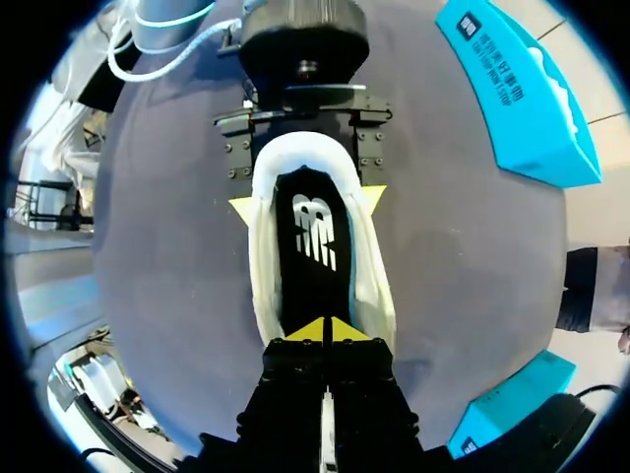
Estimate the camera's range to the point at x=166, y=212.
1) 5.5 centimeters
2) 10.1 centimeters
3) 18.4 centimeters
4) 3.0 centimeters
3
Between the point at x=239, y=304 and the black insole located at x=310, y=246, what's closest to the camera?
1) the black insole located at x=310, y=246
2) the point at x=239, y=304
1
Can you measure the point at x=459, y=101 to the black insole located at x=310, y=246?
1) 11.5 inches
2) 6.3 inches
1
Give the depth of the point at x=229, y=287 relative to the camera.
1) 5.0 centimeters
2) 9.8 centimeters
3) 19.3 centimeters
3
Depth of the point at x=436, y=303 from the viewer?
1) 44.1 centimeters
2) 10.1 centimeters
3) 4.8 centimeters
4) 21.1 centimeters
4
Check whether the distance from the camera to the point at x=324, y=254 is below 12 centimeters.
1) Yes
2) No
2
